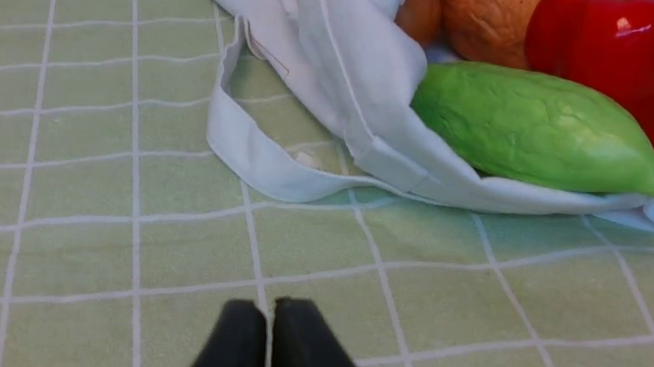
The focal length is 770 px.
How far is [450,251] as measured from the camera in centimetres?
32.2

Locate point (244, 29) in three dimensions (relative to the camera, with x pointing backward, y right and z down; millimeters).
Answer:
(-418, -45, -85)

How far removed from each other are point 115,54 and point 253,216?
14.0 centimetres

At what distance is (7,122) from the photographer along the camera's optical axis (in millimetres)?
355

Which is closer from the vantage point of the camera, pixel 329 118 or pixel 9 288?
pixel 9 288

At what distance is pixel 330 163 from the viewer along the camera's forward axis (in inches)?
13.90

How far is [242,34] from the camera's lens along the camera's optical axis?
1.370 ft

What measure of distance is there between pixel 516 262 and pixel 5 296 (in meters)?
0.20

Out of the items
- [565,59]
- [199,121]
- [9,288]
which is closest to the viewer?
[9,288]

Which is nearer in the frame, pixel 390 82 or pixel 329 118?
pixel 390 82

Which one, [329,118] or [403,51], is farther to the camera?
[329,118]

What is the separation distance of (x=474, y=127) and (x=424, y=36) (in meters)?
0.09

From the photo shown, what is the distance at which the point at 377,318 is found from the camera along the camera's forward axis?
0.966ft

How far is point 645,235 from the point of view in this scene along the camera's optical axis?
338 mm

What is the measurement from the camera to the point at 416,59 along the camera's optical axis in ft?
0.96

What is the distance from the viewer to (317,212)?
332 millimetres

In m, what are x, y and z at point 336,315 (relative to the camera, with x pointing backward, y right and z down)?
(-0.293, 0.003, 0.050)

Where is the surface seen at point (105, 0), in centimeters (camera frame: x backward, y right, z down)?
(-44.3, -13.1, -10.9)

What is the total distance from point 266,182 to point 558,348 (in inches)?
5.23

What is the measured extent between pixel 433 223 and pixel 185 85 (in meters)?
0.15

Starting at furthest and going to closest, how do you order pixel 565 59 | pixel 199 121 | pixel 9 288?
pixel 199 121 → pixel 565 59 → pixel 9 288

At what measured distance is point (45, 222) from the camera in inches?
12.28

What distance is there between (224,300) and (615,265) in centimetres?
15.8
